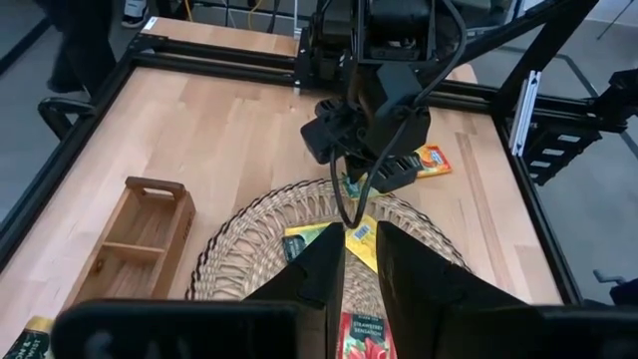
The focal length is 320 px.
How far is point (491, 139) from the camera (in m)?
0.627
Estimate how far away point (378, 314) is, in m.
0.395
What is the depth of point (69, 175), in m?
0.454
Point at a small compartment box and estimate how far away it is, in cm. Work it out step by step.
Position in the image: (130, 268)
Endpoints: (101, 234), (174, 271)
Size in pixels = sqrt((174 - 101)^2 + (271 - 234)^2) = 82 px
Actual size ≈ 9.0 cm
Depth = focal length * actual size / size in pixels = 320 * 9.0 / 82 = 35.1 cm
